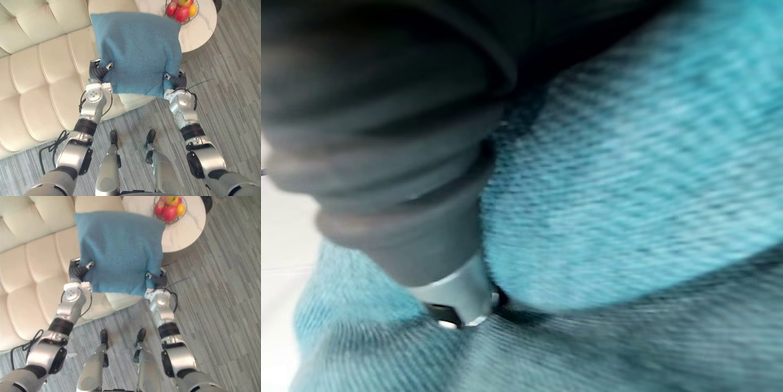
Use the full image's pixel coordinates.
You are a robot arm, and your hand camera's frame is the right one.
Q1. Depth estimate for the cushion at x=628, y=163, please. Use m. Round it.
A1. It's 0.05 meters away.

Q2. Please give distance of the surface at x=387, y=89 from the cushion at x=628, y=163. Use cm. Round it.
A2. Approximately 4 centimeters.

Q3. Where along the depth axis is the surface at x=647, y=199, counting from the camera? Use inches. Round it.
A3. Roughly 2 inches from the viewpoint.

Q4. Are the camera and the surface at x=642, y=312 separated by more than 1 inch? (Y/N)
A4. Y

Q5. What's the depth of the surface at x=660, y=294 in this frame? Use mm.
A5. Maybe 61 millimeters.

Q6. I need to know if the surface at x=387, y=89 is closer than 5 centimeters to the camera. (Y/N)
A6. Y

